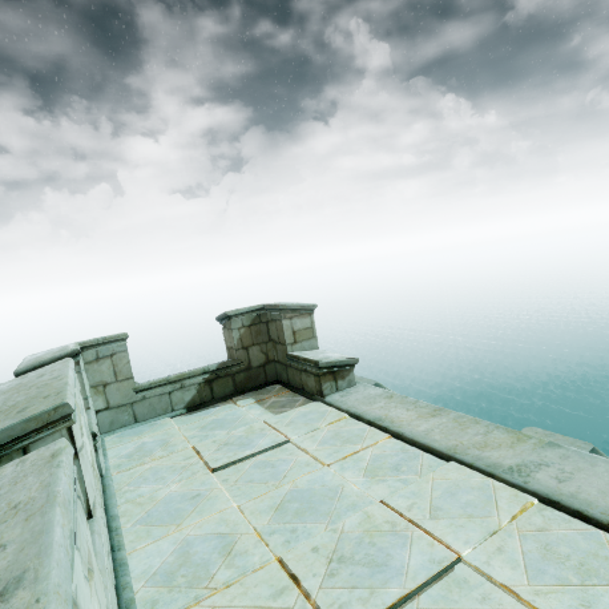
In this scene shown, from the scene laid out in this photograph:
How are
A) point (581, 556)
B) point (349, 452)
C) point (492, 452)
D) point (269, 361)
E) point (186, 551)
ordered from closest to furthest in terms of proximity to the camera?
point (581, 556), point (186, 551), point (492, 452), point (349, 452), point (269, 361)

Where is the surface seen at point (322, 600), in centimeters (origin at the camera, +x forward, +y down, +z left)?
(257, 178, -12)

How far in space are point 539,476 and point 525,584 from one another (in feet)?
3.54

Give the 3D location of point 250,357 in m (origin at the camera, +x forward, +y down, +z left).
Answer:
(7.27, 0.91, 0.86)

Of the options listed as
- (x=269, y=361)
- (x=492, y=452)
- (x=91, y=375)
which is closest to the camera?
(x=492, y=452)

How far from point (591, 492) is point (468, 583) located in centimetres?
122

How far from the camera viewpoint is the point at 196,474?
4621mm

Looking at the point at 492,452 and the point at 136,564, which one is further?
the point at 492,452

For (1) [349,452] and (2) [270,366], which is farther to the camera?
(2) [270,366]

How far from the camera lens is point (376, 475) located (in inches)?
153

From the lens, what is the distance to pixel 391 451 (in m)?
4.27

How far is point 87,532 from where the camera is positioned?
197cm

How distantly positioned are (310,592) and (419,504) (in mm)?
1082

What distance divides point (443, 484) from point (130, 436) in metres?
4.39

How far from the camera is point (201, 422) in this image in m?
6.20

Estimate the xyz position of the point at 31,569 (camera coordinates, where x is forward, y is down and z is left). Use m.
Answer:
(1.13, 0.66, 0.67)

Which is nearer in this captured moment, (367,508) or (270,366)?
(367,508)

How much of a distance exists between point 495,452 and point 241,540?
2281mm

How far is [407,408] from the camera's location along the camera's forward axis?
201 inches

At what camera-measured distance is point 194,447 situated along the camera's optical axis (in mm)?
5295

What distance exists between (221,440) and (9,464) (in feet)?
11.5

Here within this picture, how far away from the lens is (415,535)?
294 centimetres

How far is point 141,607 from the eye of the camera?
9.37 feet
